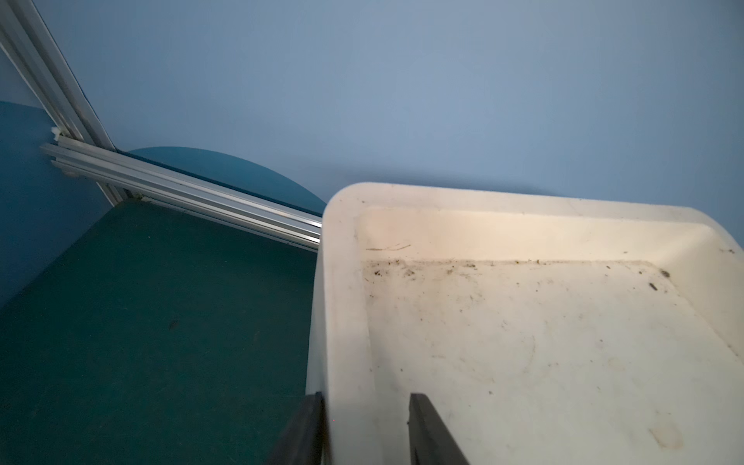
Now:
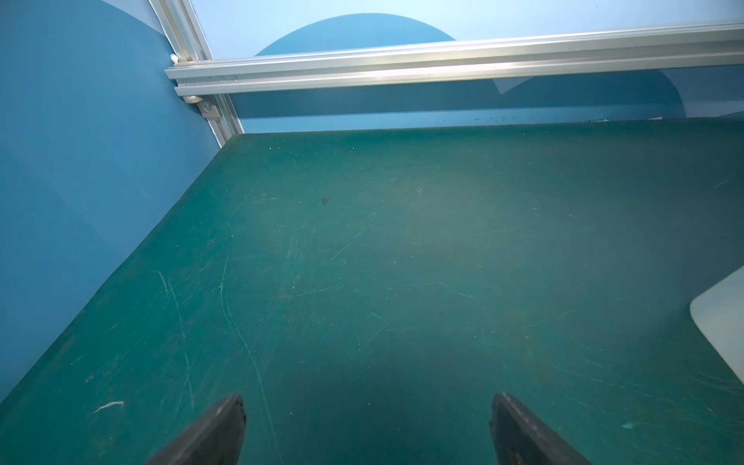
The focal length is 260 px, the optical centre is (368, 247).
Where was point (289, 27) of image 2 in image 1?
[183, 140]
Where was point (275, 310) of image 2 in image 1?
[75, 450]
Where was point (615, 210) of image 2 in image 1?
hidden
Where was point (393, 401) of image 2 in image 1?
out of view
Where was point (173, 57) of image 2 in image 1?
[55, 130]
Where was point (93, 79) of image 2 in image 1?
out of view
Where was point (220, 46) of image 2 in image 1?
[112, 129]
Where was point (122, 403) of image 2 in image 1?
out of view
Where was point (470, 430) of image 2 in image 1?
out of view
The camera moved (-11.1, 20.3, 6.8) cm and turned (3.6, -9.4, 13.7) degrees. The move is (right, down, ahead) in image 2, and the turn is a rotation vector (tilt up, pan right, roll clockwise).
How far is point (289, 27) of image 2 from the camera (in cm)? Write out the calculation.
Match in image 1: (183, 140)
Lens distortion: small, but non-square pixels can throw off triangulation
Depth by eye ≈ 32.8 cm
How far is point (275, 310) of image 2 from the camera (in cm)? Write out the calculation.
Match in image 1: (75, 450)
Lens distortion: small, but non-square pixels can throw off triangulation
Depth by eye ≈ 19.9 cm
